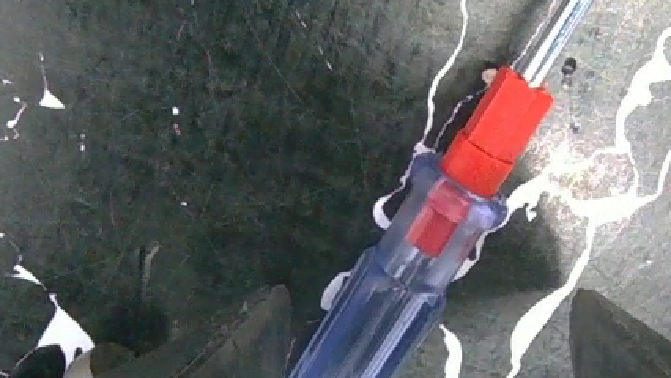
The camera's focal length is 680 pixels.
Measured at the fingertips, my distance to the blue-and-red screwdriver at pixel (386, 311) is 0.013 metres.
